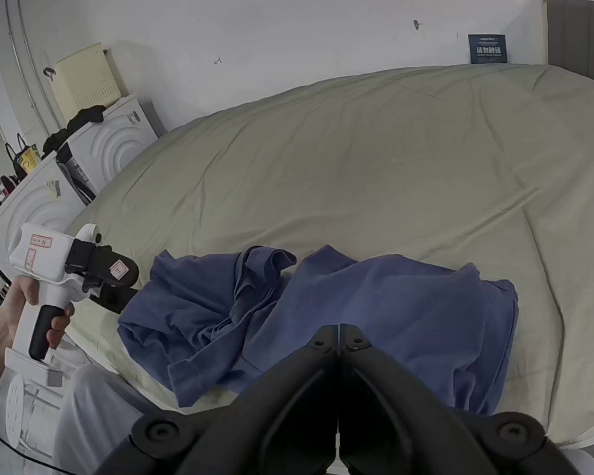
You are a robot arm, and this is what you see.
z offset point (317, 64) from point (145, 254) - 0.552 m
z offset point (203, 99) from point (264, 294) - 1.046 m
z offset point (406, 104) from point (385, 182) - 0.168 m
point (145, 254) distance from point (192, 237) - 0.122 m
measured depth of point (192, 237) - 0.419 m
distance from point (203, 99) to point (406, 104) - 1.245 m
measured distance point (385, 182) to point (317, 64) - 0.975 m
